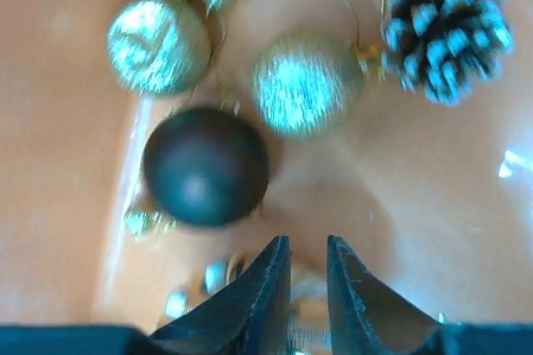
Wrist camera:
Q1. how wide would u say the gold ribbed ball at (308, 80) is
Use a full sentence.
A1. The true width of the gold ribbed ball at (308, 80) is 3.7 centimetres.

Q2. What's the depth of the gold ribbed ball at (308, 80) in this frame? Use a full sentence.
A2. Seen from the camera, the gold ribbed ball at (308, 80) lies at a depth of 14.6 centimetres.

Q3. What's the grasp width for the dark brown ball at (204, 157)? Use a full sentence.
A3. The width of the dark brown ball at (204, 157) is 4.5 centimetres.

